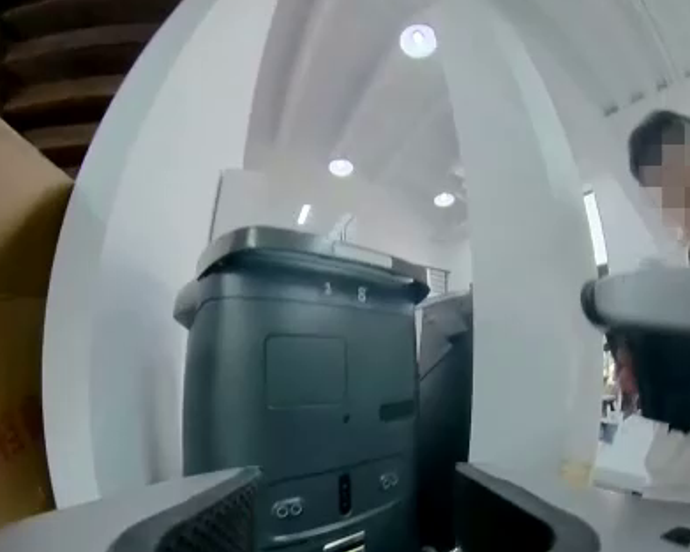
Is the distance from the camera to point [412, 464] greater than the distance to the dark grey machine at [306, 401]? yes
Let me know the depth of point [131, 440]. The camera is 40.0 centimeters from point [131, 440].
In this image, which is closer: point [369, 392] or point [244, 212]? Point [369, 392], by the look of it.
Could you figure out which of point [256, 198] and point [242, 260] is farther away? The farther one is point [256, 198].
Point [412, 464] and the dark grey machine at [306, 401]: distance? roughly 33.1 centimeters
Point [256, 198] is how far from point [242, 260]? The distance is about 124.9 centimeters.
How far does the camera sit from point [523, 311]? The camera is 49.4 centimeters from point [523, 311].
